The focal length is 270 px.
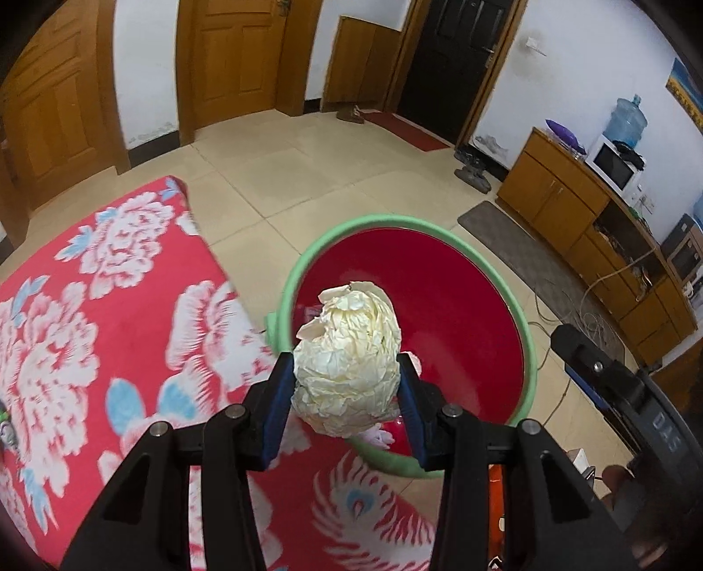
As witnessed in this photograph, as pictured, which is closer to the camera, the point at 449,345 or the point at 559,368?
the point at 449,345

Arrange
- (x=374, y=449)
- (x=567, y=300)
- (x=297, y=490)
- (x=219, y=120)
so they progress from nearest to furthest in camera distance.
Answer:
(x=297, y=490) < (x=374, y=449) < (x=567, y=300) < (x=219, y=120)

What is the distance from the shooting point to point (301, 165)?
4.291 ft

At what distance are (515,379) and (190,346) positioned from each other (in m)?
0.277

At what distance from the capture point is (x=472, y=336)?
0.304 meters

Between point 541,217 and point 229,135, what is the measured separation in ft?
6.593

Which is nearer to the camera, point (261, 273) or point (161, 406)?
point (161, 406)

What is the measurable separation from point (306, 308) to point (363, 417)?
0.151 metres

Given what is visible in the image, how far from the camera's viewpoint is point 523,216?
4.475ft

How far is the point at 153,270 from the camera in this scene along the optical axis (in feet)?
0.581

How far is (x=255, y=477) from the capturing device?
0.116 m

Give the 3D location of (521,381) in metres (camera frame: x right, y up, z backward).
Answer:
(0.161, -0.084, -0.203)

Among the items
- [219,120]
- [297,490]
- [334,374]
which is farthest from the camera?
[219,120]

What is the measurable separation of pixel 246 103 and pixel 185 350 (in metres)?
2.157

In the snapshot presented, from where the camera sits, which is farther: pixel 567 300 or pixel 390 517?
pixel 567 300

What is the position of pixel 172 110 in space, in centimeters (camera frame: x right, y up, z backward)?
(-102.4, 105.6, -105.8)

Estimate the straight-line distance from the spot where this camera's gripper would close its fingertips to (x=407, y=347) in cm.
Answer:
30.9

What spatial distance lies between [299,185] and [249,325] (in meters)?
1.158

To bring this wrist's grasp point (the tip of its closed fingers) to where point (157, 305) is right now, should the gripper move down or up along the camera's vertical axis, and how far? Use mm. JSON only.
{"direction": "up", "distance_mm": 24}

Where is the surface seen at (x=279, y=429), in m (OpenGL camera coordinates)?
(-0.023, -0.047, -0.080)

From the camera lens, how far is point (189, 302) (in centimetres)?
17.0

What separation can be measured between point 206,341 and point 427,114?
8.708 feet

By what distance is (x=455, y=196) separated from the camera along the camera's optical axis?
142.5 cm

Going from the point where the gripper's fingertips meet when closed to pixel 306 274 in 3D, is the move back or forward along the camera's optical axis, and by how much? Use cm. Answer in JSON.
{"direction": "forward", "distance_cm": 9.7}

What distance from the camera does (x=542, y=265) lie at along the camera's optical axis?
1.223m

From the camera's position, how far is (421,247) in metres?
0.292

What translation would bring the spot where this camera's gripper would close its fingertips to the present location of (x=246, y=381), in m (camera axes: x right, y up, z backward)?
(-0.061, -0.020, -0.018)
